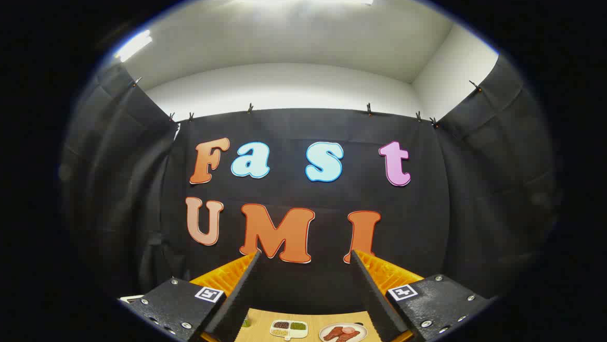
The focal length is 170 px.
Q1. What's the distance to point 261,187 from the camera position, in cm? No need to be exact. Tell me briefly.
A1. Estimated at 84 centimetres.

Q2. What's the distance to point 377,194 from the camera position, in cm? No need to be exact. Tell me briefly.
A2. Estimated at 77 centimetres.

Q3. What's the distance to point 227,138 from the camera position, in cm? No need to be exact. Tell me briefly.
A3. Estimated at 102 centimetres.

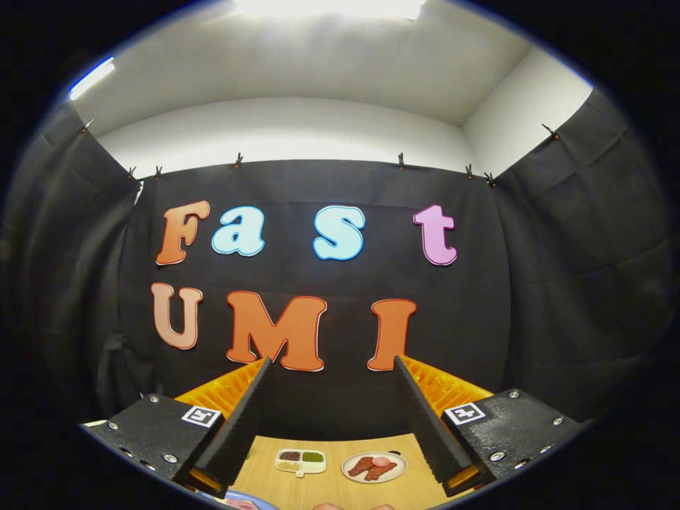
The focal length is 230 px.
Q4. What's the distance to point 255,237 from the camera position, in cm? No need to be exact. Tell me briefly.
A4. Estimated at 85 centimetres.

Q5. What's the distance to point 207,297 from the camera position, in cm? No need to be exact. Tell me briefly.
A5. Estimated at 77 centimetres.

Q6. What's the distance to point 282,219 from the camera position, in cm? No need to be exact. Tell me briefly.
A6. Estimated at 88 centimetres.

